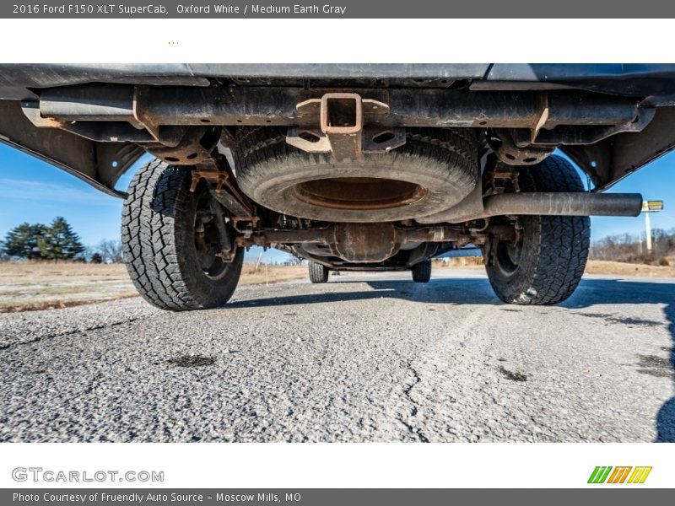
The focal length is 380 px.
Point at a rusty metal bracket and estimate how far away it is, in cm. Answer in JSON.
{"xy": [344, 126], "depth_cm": 91.7}
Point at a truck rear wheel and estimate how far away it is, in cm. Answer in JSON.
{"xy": [175, 241], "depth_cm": 159.0}
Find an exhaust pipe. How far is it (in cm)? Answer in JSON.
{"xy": [538, 206], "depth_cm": 145.7}
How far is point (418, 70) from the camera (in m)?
0.850
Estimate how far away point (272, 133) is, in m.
1.129
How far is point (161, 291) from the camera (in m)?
1.643
